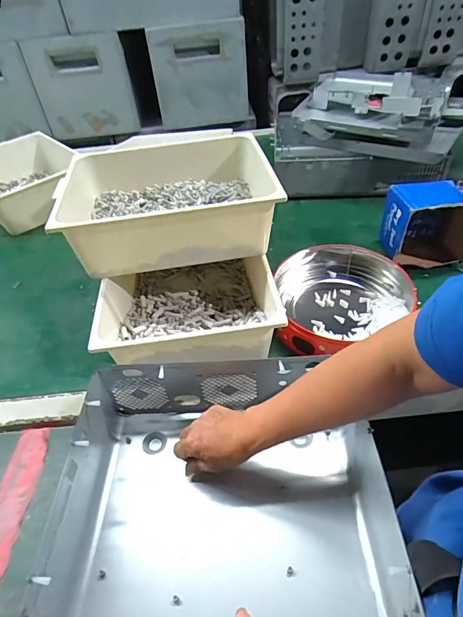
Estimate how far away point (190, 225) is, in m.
0.622
